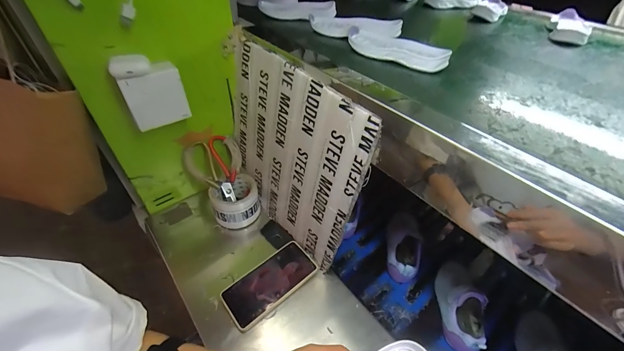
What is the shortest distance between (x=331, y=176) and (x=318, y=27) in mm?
338

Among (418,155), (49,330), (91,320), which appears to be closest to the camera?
(49,330)

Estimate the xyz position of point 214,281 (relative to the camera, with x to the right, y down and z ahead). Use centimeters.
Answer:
(-27.7, 30.3, 78.3)

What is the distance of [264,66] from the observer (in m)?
0.466

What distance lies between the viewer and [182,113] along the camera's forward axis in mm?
467

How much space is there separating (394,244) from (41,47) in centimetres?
65.5

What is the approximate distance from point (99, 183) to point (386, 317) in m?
0.584

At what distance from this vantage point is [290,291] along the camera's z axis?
484 mm

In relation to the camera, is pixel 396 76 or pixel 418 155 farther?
pixel 396 76

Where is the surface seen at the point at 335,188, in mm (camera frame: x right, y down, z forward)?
(35, 20, 418)

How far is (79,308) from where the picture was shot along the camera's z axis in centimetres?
22.9

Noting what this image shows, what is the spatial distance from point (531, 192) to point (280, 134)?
0.554 metres

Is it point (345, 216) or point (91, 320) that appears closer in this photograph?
point (91, 320)

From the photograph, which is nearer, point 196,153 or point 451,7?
point 196,153

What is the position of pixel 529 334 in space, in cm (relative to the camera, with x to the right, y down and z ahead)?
(37.6, 27.4, 47.6)

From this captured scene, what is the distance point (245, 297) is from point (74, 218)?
0.460 m

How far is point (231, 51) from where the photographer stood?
0.523m

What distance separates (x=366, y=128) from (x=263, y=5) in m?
0.487

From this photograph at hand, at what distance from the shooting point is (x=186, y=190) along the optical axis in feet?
2.105

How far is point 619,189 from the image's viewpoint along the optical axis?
0.801 feet

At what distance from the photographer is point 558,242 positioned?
0.418m

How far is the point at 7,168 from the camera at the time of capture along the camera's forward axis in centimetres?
43.5

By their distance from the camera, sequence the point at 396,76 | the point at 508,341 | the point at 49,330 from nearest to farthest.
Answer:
1. the point at 49,330
2. the point at 396,76
3. the point at 508,341
